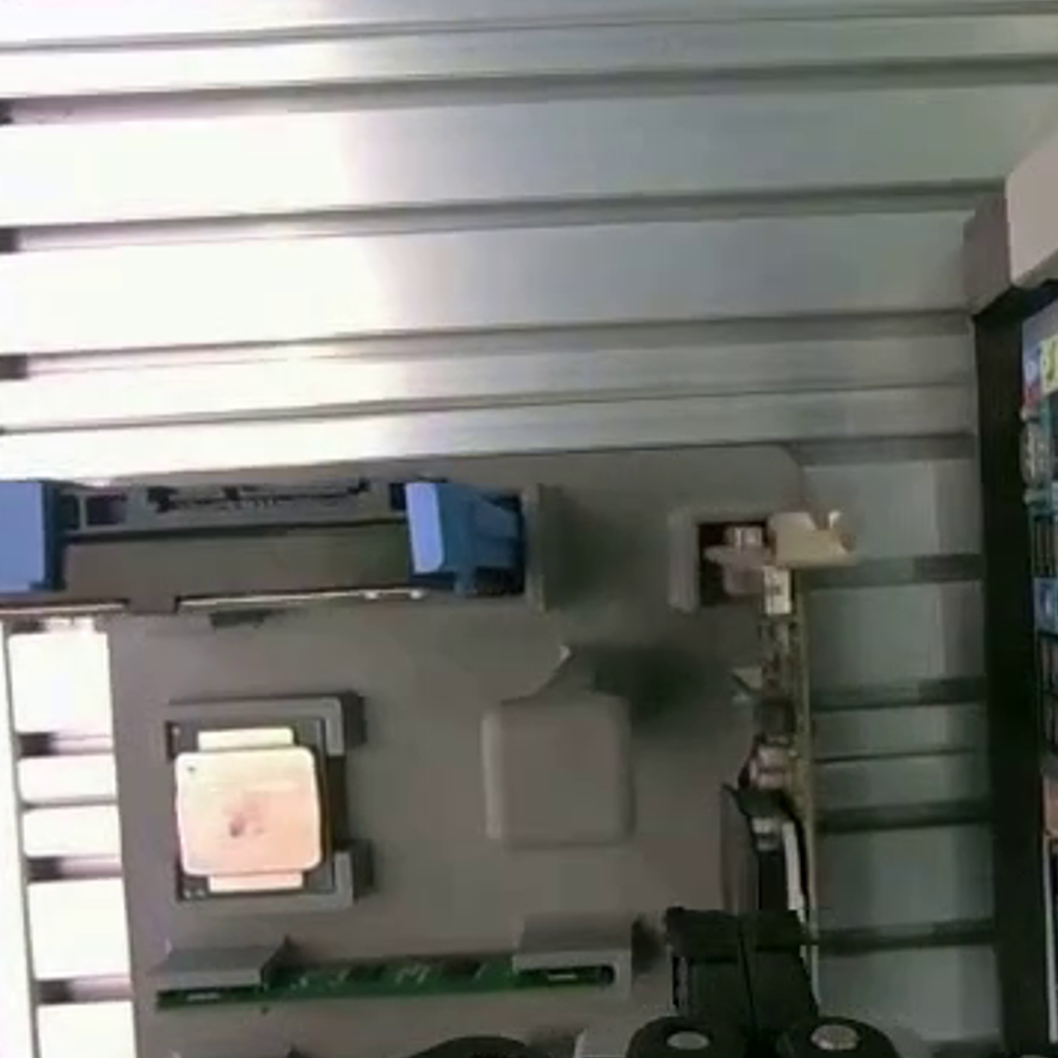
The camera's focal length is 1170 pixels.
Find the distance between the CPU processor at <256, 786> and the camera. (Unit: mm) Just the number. 350
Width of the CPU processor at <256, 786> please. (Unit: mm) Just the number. 49
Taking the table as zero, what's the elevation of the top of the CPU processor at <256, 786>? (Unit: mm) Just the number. 23
